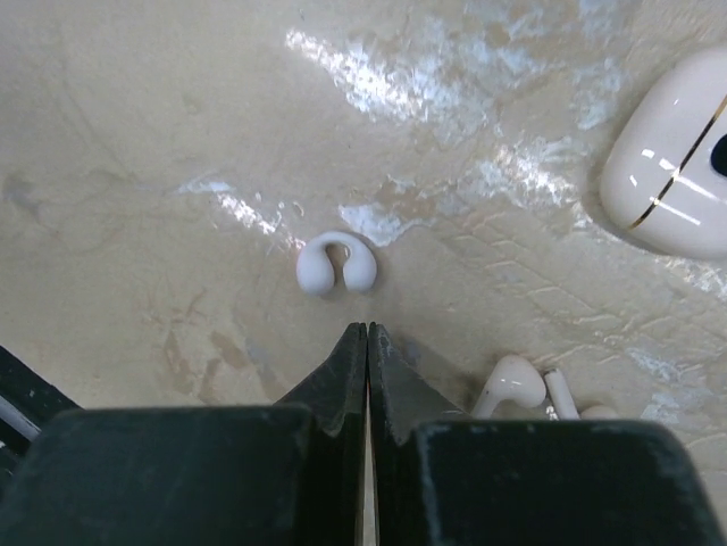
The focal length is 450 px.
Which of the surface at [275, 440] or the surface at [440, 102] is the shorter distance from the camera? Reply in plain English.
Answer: The closer one is the surface at [275, 440].
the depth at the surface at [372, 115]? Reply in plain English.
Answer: Approximately 15.6 cm.
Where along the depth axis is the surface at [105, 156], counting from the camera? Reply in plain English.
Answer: I'd say 18.3 cm.
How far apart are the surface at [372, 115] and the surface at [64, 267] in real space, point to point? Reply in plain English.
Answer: I'd say 15.0 cm.
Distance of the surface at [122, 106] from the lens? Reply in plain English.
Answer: Around 17.8 cm.
